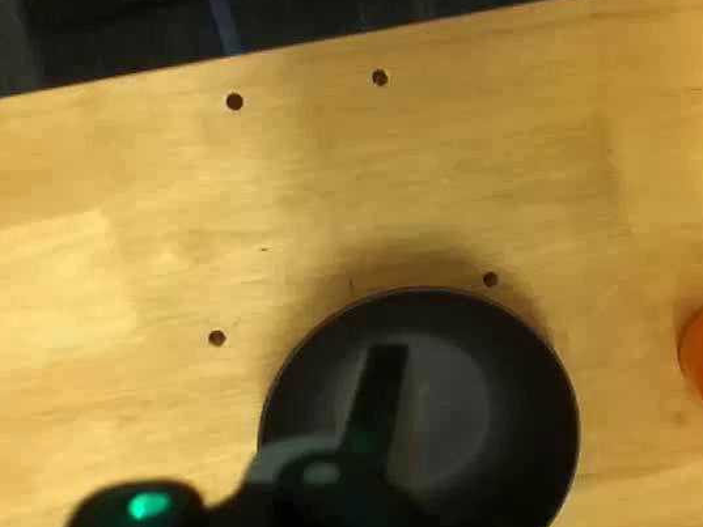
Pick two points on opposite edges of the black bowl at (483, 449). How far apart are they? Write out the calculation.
Physical span ≈ 16.7 cm
Edges: (300, 344), (578, 452)
Span in the image = sqrt((578 - 300)^2 + (452 - 344)^2) = 298 px
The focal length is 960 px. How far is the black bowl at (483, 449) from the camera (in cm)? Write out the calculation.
Depth = focal length * physical span / span in the image = 960 * 16.7 / 298 = 53.8 cm
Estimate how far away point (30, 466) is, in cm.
54.4
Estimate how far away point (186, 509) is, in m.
0.106
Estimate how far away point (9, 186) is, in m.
0.517
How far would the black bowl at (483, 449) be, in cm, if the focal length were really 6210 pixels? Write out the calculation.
Depth = focal length * physical span / span in the image = 6210 * 16.7 / 298 = 348.0 cm
